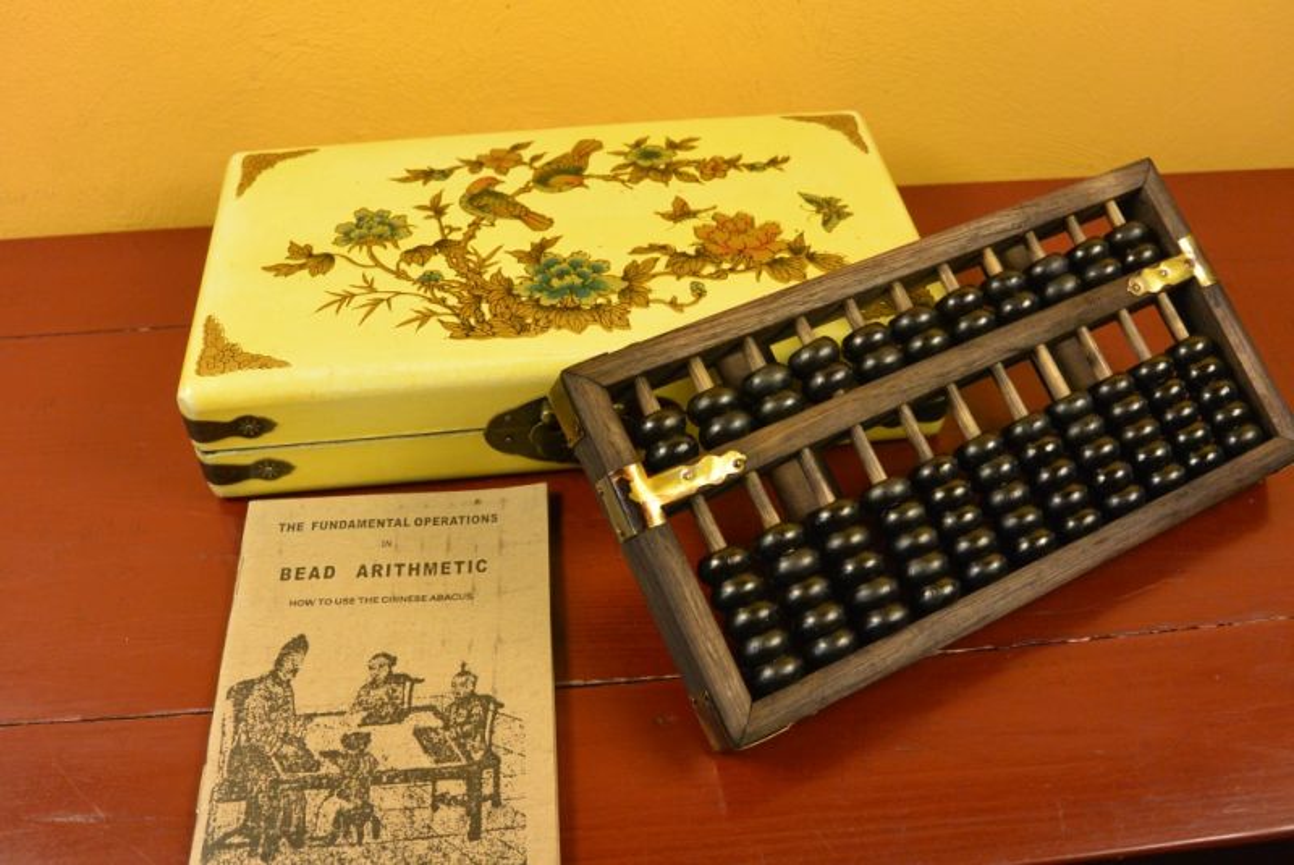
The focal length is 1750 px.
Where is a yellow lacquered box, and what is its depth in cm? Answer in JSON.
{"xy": [489, 280], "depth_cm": 74.5}
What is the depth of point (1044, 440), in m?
0.704
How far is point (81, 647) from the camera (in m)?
0.694
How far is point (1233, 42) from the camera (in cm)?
87.4
